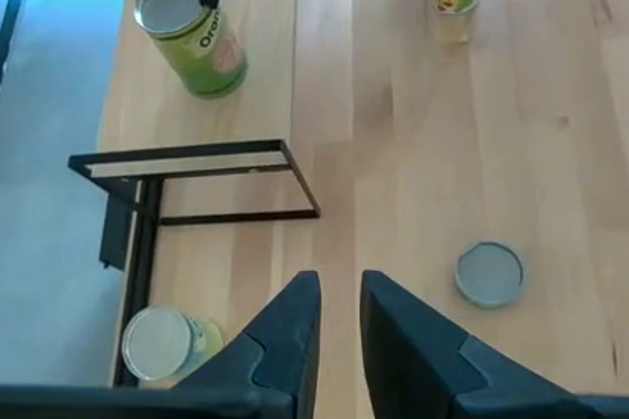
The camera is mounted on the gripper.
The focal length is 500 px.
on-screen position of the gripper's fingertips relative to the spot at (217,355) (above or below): Above
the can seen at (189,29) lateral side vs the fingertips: Left
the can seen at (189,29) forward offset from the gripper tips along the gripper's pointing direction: 32.3 cm
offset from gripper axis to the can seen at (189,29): Left: 9.3 cm, then up: 5.3 cm
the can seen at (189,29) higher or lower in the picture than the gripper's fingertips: Higher
